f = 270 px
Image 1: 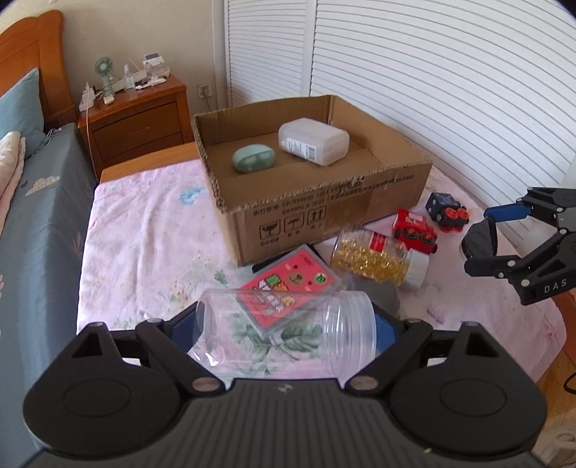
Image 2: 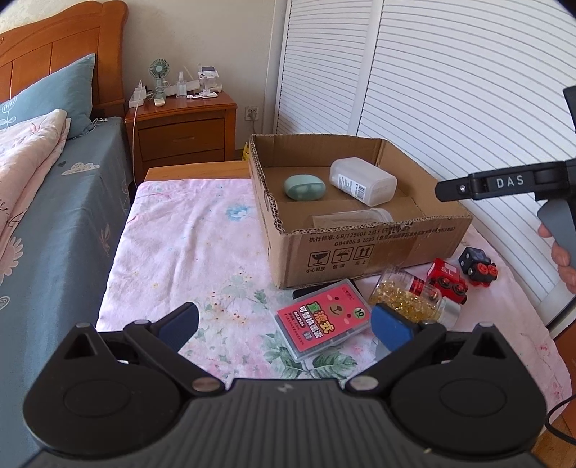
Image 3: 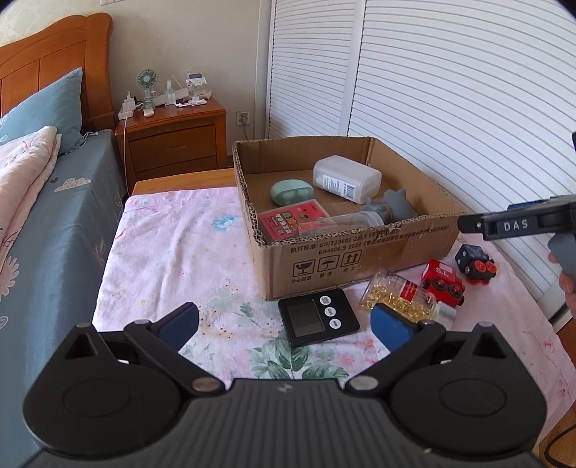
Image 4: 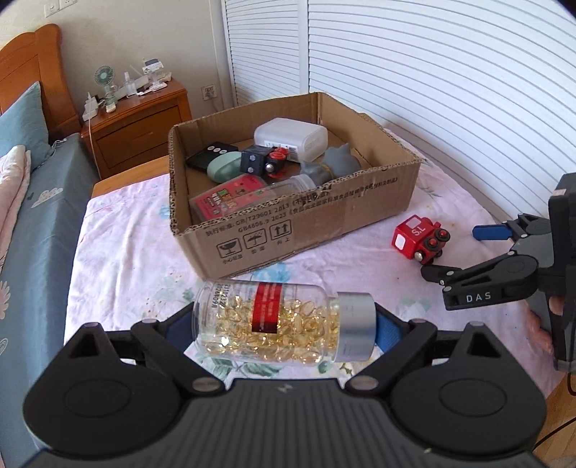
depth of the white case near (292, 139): 0.322 metres
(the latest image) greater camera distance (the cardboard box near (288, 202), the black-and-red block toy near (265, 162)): The black-and-red block toy
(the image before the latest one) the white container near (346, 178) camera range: 0.352 metres
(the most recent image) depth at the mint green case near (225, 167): 0.326 metres
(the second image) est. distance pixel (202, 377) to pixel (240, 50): 1.559 metres
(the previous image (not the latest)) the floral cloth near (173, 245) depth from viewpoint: 0.315 metres
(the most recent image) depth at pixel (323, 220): 0.253 metres
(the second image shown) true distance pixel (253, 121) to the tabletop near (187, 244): 1.405 metres
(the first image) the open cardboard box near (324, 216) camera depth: 0.264 metres
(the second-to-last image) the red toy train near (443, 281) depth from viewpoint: 0.253 metres
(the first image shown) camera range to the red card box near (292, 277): 0.241 metres
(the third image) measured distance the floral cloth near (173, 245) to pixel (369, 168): 0.290 metres
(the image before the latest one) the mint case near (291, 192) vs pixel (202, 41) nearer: The mint case near (291, 192)
